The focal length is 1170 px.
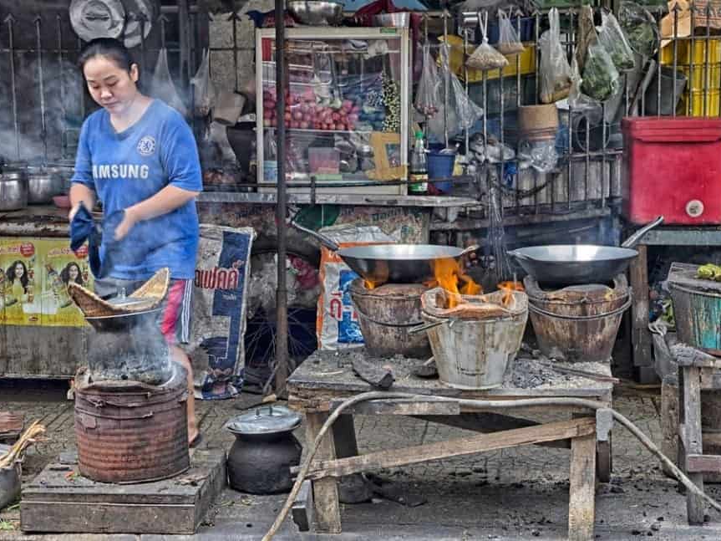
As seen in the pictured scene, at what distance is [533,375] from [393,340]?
710 millimetres

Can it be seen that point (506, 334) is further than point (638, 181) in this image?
No

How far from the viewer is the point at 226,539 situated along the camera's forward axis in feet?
18.3

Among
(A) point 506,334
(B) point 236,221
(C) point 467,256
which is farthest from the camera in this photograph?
(B) point 236,221

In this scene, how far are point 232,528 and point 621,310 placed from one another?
2.16 meters

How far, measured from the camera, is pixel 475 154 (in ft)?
28.0

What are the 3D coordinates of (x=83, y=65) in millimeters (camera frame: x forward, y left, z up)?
(6138, 1453, 1072)

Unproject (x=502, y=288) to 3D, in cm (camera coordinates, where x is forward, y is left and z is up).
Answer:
(583, -70, -9)

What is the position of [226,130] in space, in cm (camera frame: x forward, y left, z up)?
(846, 96, 101)

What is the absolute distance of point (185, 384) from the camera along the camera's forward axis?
5886 mm

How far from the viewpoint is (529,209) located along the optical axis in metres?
8.72

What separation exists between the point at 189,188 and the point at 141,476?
1.52 metres

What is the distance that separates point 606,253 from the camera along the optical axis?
596 cm

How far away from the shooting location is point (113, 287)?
6.41m

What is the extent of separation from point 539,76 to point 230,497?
13.4 feet

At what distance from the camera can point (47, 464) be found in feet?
21.9

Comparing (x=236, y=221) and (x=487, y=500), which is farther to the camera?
(x=236, y=221)

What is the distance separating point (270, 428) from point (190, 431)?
76cm

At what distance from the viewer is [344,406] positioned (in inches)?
211

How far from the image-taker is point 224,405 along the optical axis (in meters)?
7.89

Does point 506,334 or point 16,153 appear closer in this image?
point 506,334

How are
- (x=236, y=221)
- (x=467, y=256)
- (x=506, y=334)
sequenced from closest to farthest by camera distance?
(x=506, y=334) → (x=467, y=256) → (x=236, y=221)

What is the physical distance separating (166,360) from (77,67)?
3.63m
